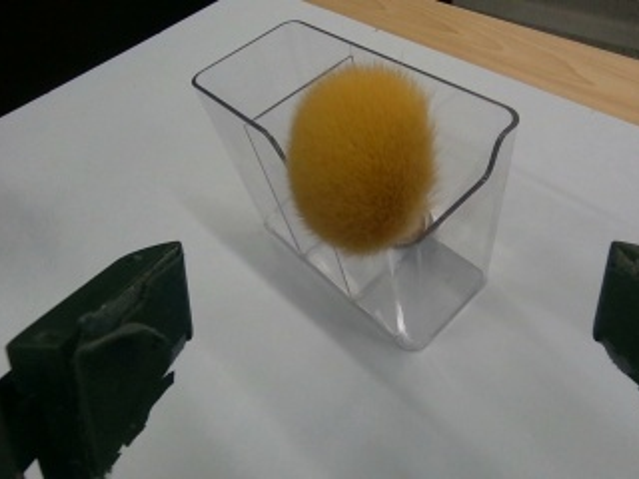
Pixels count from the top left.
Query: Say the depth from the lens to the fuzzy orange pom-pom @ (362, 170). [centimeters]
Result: 7.1
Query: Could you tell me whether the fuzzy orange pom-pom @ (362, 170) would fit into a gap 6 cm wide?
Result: yes
